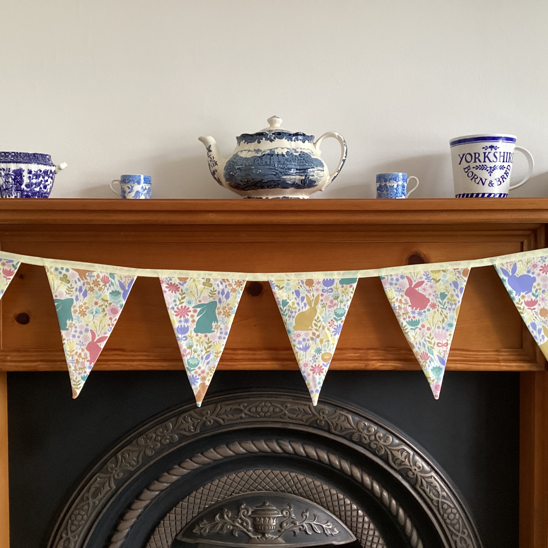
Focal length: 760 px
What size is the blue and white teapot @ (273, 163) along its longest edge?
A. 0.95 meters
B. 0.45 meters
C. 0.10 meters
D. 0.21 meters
D

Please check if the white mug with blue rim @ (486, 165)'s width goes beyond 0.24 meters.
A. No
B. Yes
A

